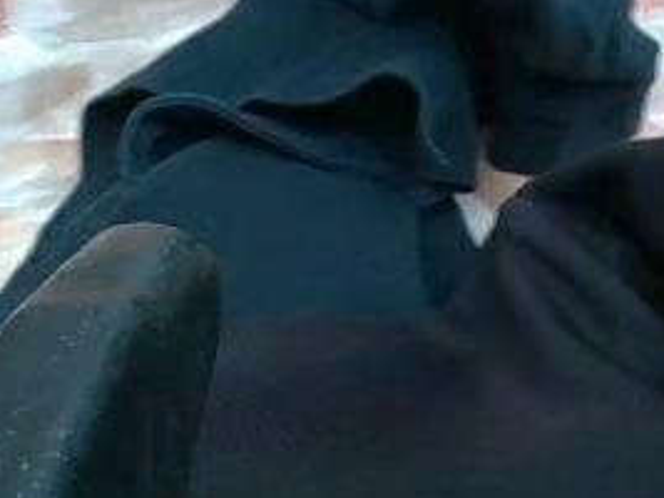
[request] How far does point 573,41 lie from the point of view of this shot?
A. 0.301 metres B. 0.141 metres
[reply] A.
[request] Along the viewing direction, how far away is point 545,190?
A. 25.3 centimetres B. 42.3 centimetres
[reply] A.
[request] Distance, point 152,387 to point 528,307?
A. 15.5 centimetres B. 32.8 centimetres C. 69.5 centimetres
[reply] A.
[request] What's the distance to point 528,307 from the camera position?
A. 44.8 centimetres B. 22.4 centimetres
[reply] B.
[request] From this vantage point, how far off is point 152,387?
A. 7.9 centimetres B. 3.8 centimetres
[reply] A.
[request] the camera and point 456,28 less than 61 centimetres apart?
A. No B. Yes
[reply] B.
